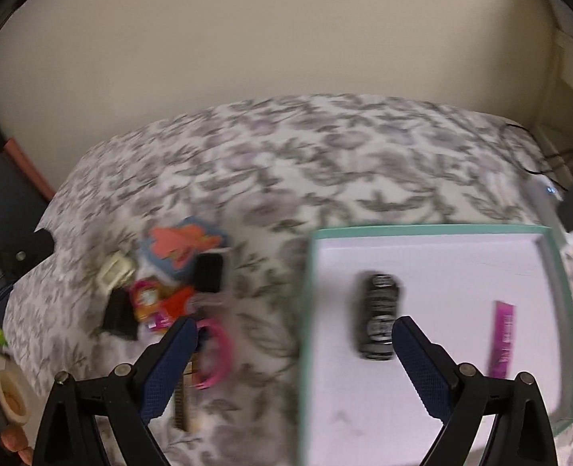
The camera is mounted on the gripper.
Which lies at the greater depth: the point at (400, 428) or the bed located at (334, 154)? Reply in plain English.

Checking the point at (400, 428) against the bed located at (334, 154), the farther from the camera turns out to be the bed located at (334, 154).

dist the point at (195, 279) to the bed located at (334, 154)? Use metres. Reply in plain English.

Measured in 3D, the distance from the point at (195, 279) to the bed located at (334, 154) is 0.233 m.

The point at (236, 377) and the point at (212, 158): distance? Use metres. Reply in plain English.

The 3D distance between the point at (236, 377) and the point at (212, 158) comes to 0.310 m.

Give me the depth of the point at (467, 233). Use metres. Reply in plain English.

Looking through the camera, the point at (467, 233) is about 0.196 m away.

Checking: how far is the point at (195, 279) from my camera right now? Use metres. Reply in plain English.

The picture puts the point at (195, 279) at a depth of 0.200 m.

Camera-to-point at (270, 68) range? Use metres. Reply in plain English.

The distance between the camera and the point at (270, 68) comes out to 0.410 m.

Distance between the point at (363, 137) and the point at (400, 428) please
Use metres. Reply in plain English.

A string stretched from the point at (363, 137) to the point at (400, 428) would measure 0.349 m.

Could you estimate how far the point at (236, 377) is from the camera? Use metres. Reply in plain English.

From the look of it, the point at (236, 377) is 0.187 m from the camera.

